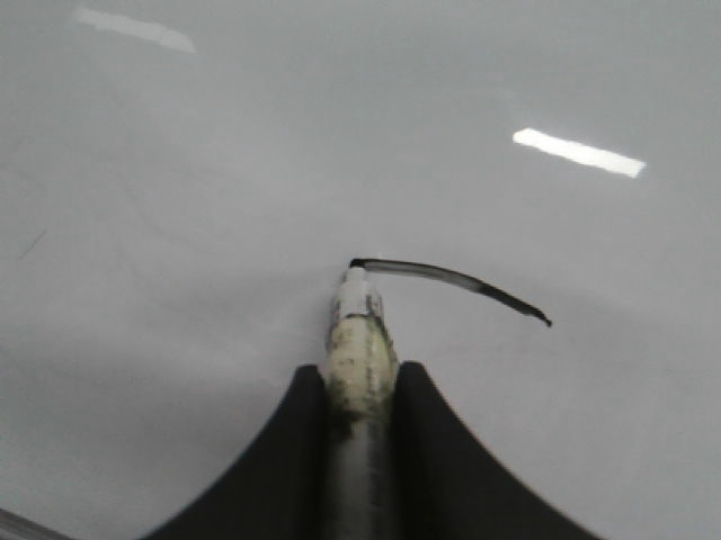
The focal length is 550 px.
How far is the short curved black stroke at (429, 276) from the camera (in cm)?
17.4
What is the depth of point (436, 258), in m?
0.176
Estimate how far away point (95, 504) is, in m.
0.226
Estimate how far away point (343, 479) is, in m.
0.096
